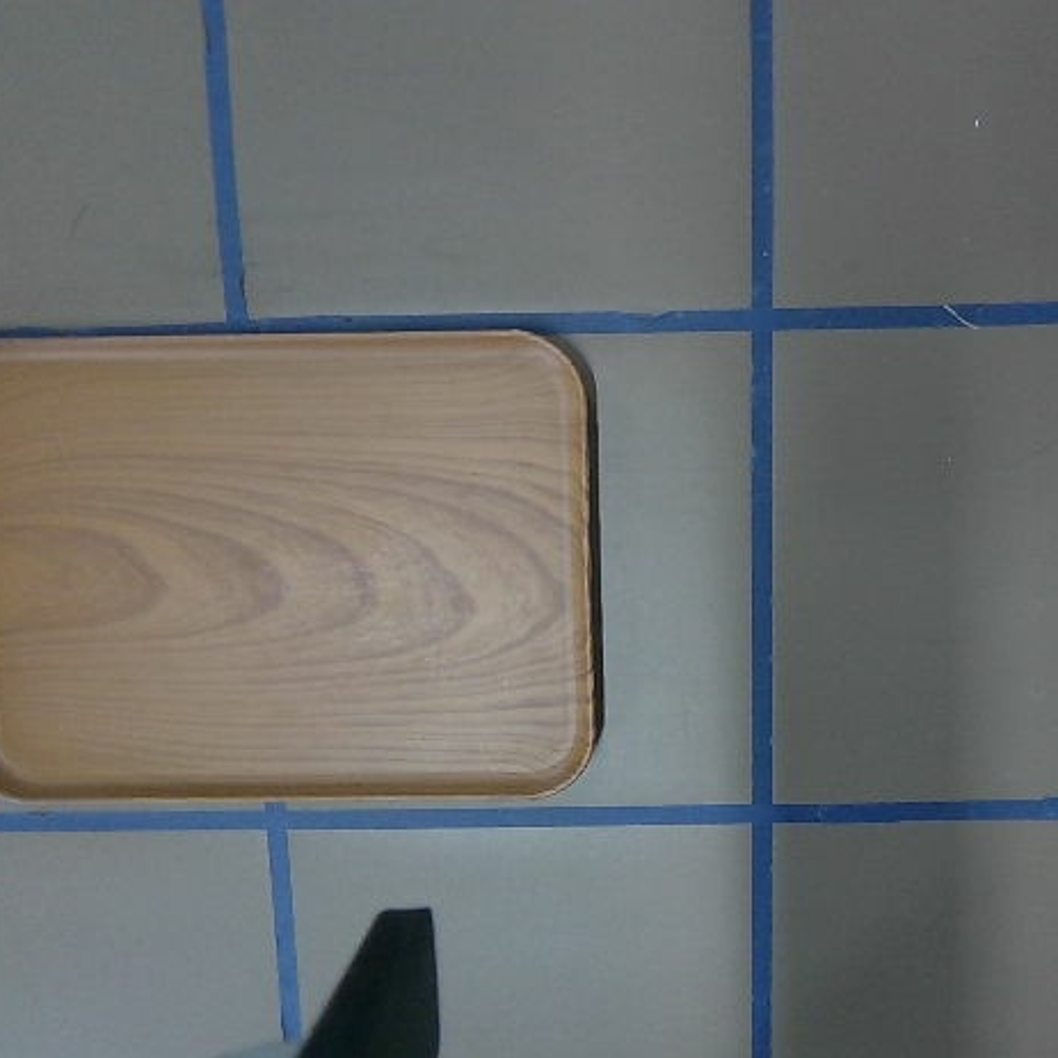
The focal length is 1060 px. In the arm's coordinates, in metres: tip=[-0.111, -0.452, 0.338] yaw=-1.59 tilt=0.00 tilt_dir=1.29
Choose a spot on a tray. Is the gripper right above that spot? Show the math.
Tray: at (254, 565)
Where the gripper would land: (703, 590)
Gap right in the picture ≈ -0.214 m
Gap up in the picture ≈ 0.018 m
Picture right, in the arm's axes = (cos(yaw), sin(yaw)) = (cos(-1.59), sin(-1.59)) = (-0.019, -1.000)
Picture up, in the arm's axes = (-sin(yaw), cos(yaw)) = (1.000, -0.019)
Move = gap right × picture right + gap up × picture up = -0.214 × (-0.019, -1.000) + 0.018 × (1.000, -0.019) = (0.022, 0.214) m
Goal = tip + move = (-0.111, -0.452) + (0.022, 0.214) = (-0.089, -0.238) m
Distance to move = √(0.022² + 0.214²) = 0.215 m
Lined up (within 0.02 m)? 0.215 ≥ 0.02, so no
